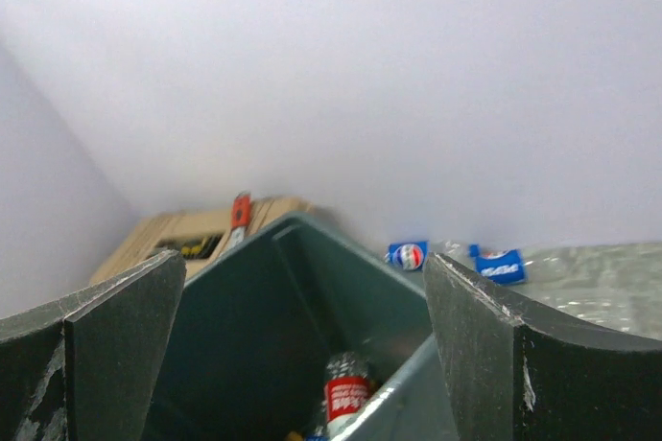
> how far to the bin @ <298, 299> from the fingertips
419 mm
